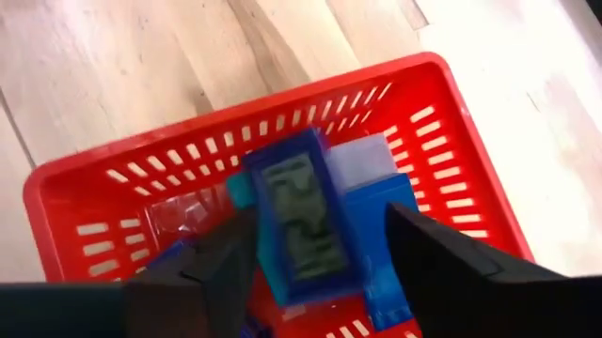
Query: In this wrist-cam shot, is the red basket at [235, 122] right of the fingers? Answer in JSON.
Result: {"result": false}
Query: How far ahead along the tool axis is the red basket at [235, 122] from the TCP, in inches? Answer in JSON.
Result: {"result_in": 0.5}
